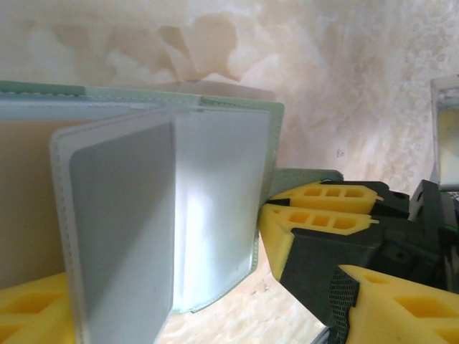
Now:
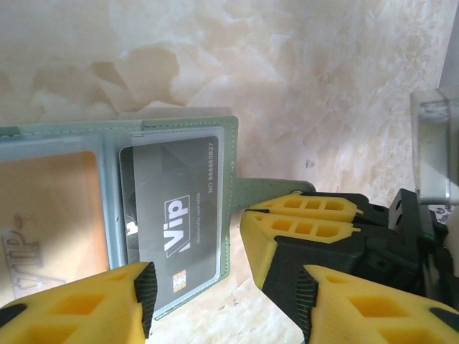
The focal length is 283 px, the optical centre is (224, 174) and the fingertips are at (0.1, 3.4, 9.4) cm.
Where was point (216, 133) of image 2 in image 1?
[263, 117]
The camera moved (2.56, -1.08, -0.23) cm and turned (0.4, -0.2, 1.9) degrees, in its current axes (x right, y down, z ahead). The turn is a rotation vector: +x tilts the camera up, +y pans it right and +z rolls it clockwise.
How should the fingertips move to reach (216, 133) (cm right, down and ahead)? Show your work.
Match in image 1: (263, 117)
Lens distortion: small
Corrected for the turn = (263, 117) rotated by (-0.4, 0.2, -1.9) degrees = (262, 118)
Disparity in x = 262 − 216 = 46 px
Pixels from centre = 262 − 224 = 38 px
Depth = (focal length × move right − pixels from centre × move ahead) / disparity = (283 × 2.56 − 38 × (-0.23)) / 46 = (724.48 − (-8.74)) / 46 = 733.22 / 46 = 15.9 cm
Right of the camera = (x − centre x) × depth / focal length = (216 − 224) × 15.9 / 283 = -0.4 cm
Down from the camera = (y − centre y) × depth / focal length = (133 − 174) × 15.9 / 283 = -2.3 cm
From the fingertips = (right, down, depth) − fingertips = (-0.4, -2.3, 15.9) − (0.1, 3.4, 9.4) = (-0.5, -5.7, 6.5) cm
Between the fingers? no
